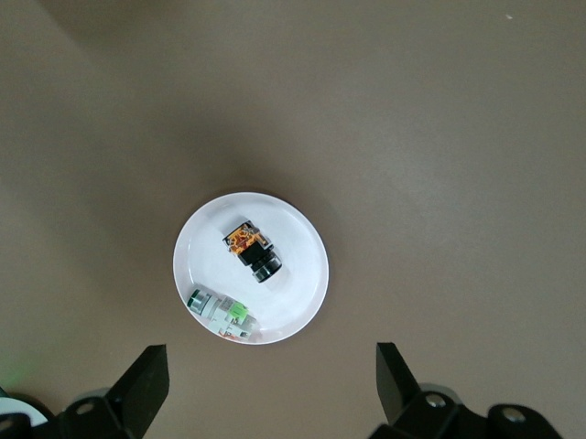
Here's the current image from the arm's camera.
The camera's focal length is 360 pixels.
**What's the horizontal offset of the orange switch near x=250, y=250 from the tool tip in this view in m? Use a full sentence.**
Laterally, the orange switch near x=250, y=250 lies away from the gripper tips by 0.037m to the left.

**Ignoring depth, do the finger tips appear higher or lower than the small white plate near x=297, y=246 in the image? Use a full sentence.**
The finger tips are lower in the image.

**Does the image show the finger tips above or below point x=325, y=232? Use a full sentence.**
The finger tips appear below point x=325, y=232 in the image.

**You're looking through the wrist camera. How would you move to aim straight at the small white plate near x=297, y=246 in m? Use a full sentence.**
To center the small white plate near x=297, y=246 on the tool axis, the gripper moves 0.015m to the right and 0.001m up.

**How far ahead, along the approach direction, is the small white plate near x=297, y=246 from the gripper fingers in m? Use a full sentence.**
Counting only the direction the gripper points, the small white plate near x=297, y=246 is ahead of the jaw tips by 0.250m.

